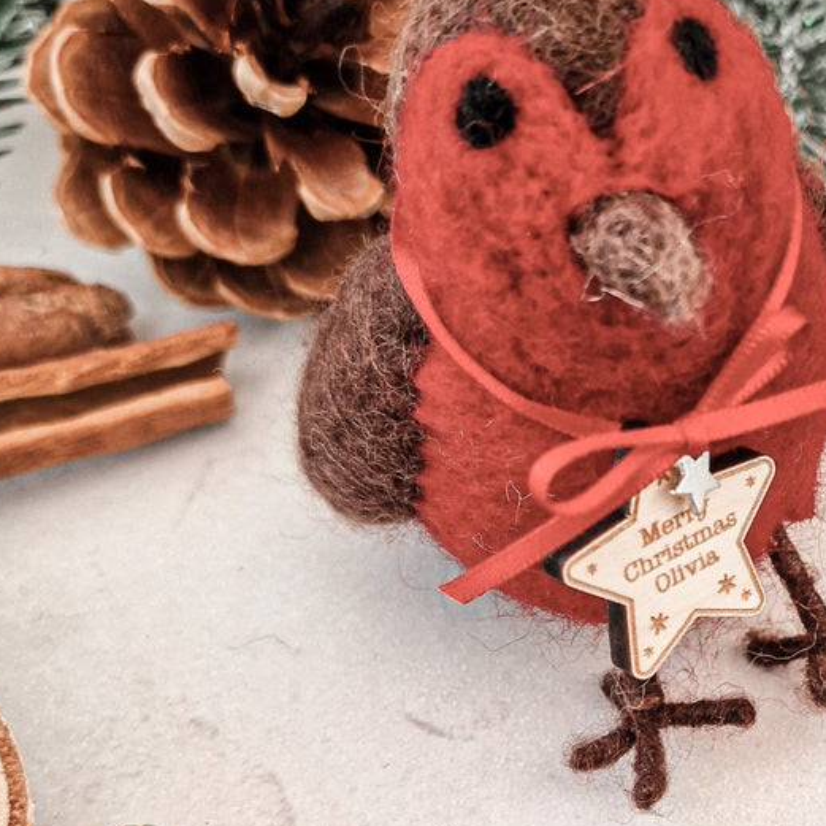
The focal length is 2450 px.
I want to know how far the red ribbon bow is from the camera. (in cm)
25.0 centimetres.
How far is the brown felted foot at (650, 730) from me, looking through this camera (cm)?
28.3 centimetres.
Range to the wooden star tag at (676, 562) (cm)?
26.1 centimetres.
What's the depth of the spot at (338, 371) in this frame (cm)?
26.9 centimetres.
